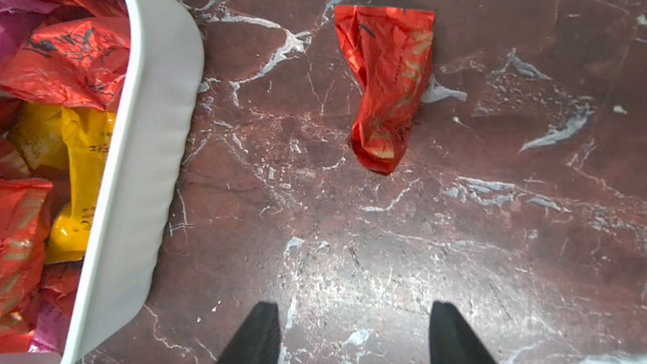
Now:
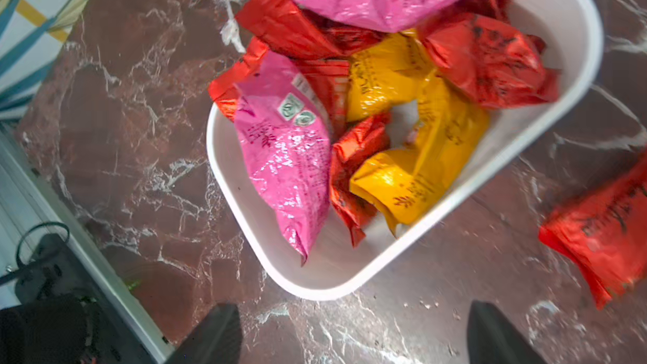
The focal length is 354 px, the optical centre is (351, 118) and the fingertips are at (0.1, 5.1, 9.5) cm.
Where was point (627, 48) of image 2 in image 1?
out of view
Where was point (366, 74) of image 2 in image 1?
[29, 138]
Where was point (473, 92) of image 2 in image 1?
[92, 101]
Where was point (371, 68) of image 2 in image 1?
[30, 130]
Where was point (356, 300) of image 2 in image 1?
[162, 344]
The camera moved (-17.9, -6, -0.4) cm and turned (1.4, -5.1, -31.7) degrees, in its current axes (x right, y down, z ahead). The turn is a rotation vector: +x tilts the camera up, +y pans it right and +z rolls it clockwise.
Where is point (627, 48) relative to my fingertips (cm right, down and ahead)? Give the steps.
Match in image 1: out of view, so can't triangulate
Estimated depth: about 23.8 cm
Right of the camera: about 18.7 cm
Down from the camera: about -4.4 cm
Offset = (right, down, depth) - fingertips = (18.7, -4.4, 23.8) - (0.1, 5.1, 9.5) = (18.6, -9.5, 14.3) cm
Between the fingers? no
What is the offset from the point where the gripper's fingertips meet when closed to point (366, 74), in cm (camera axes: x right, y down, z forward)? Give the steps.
Match in image 1: (29, 138)
Lens distortion: small
Without the rotation = (29, 138) rotated by (-1.4, 5.1, 31.7) degrees = (114, -7)
Shift in x = 114 - 366 = -252 px
Pixels from centre = 114 - 351 = -237 px
Depth = (focal length * move right - pixels from centre * move ahead) / shift = (354 * (-17.9) - (-237) * (-0.4)) / (-252) = (-6336.6 - 94.8) / (-252) = -6431.4 / (-252) = 25.5 cm
Right of the camera: about 1.1 cm
Down from the camera: about -2.9 cm
Offset = (right, down, depth) - fingertips = (1.1, -2.9, 25.5) - (0.1, 5.1, 9.5) = (1.0, -8.0, 16.0) cm
Between the fingers? no
